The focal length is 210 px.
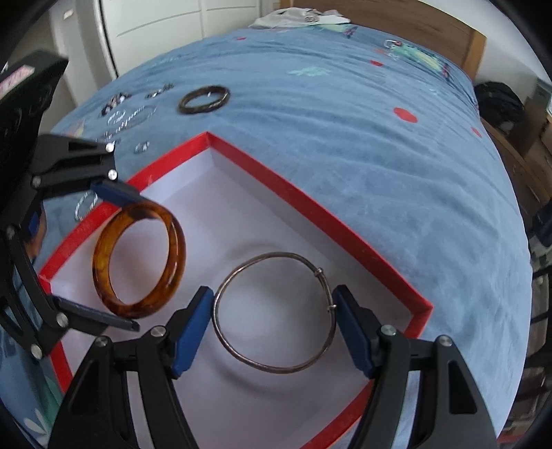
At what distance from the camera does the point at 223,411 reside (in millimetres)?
89

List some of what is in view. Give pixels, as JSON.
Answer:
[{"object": "wire bangle", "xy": [274, 311]}]

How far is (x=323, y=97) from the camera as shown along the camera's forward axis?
9.93 inches

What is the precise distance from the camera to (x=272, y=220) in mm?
147

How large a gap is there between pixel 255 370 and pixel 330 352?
44 mm

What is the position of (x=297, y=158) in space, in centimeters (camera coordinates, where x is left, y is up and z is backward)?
(-2.2, 6.7, -18.1)

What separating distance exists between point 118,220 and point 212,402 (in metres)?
0.134

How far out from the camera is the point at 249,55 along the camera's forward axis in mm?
385

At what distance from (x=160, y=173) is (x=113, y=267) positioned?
0.086 m

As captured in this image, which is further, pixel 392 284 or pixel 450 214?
pixel 450 214

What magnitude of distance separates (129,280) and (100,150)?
0.100 metres

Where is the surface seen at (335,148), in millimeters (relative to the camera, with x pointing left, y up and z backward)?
(-61, 82, -189)

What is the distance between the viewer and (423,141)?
20.7 centimetres

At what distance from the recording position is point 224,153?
0.495 ft

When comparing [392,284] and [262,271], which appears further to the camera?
[262,271]

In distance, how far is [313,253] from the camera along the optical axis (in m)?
0.133

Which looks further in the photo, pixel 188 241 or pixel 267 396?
pixel 188 241

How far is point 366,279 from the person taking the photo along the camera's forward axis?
0.110 meters
